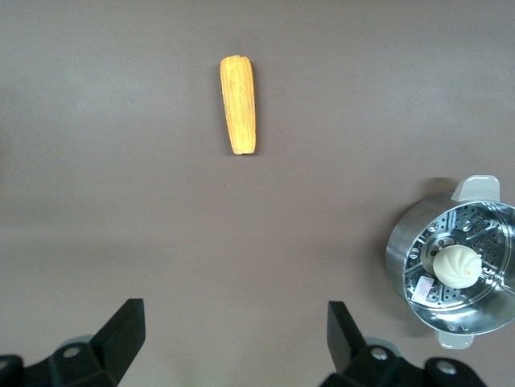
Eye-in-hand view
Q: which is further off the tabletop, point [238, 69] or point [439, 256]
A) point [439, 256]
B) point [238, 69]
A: B) point [238, 69]
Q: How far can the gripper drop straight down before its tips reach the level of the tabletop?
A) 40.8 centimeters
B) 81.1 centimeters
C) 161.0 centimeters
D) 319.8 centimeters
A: A) 40.8 centimeters
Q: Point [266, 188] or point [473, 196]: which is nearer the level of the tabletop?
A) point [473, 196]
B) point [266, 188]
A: B) point [266, 188]
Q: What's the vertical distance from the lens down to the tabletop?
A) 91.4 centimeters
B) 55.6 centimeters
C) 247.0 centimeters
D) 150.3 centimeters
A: B) 55.6 centimeters
